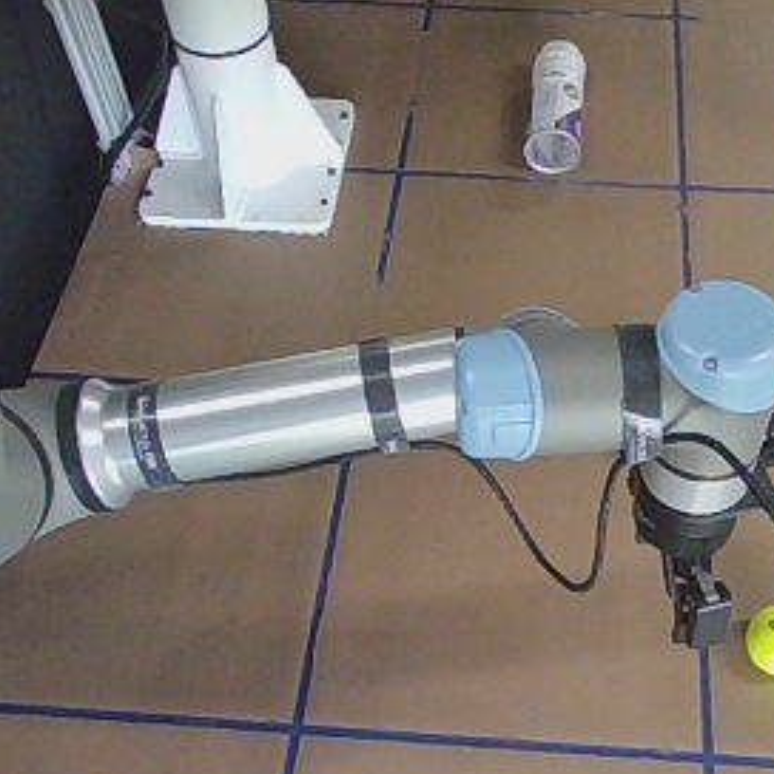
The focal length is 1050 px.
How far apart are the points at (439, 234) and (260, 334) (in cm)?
27.9
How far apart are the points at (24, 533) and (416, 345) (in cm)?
28.0
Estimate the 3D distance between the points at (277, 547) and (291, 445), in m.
0.424
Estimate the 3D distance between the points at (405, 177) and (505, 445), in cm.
95.1
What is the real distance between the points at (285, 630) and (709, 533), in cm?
53.1
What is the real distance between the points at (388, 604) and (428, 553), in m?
0.072
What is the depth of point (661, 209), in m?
1.441
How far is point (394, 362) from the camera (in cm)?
72.4
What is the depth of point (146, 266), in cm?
137.3
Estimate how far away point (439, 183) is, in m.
1.463
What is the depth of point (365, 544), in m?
1.139
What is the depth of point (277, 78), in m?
1.342
